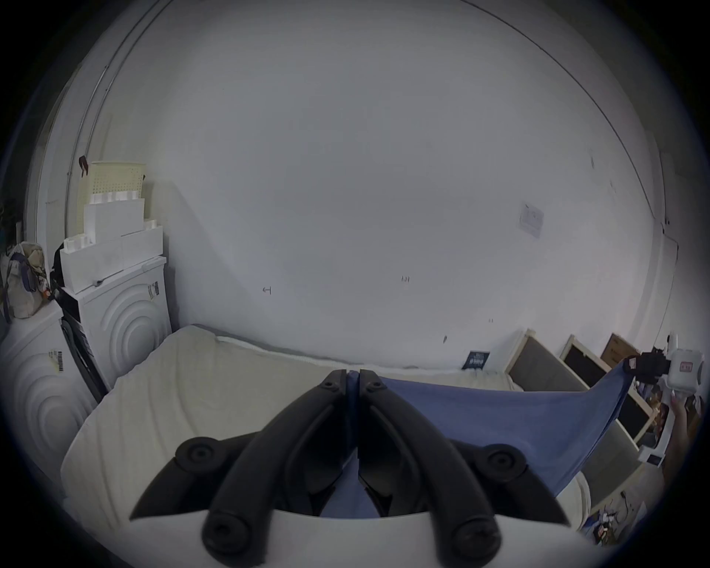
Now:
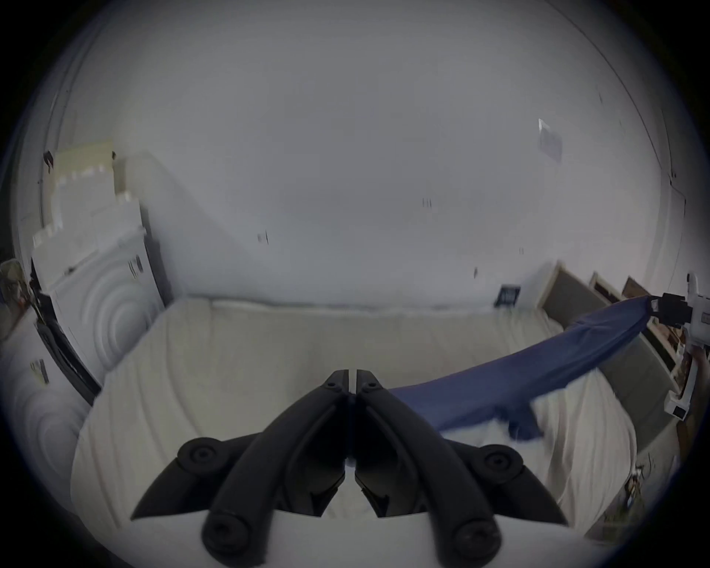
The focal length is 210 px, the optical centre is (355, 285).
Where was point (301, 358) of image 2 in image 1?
[287, 395]
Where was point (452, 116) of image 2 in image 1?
[438, 206]
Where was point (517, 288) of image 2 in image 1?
[486, 354]
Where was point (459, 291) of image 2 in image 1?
[429, 354]
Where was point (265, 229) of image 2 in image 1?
[270, 284]
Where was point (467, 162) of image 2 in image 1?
[445, 248]
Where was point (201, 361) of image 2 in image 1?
[206, 384]
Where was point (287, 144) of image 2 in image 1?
[298, 218]
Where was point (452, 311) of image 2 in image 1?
[419, 371]
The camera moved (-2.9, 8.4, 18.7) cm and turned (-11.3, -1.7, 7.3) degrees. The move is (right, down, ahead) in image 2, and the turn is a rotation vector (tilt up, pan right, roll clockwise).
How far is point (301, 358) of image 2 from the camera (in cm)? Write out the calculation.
Same point in image 1: (287, 395)
Lens distortion: too large to triangulate
Depth by eye ≈ 59.1 cm
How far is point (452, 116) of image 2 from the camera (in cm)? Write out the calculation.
Same point in image 1: (438, 206)
Lens distortion: too large to triangulate
Depth by eye ≈ 57.9 cm
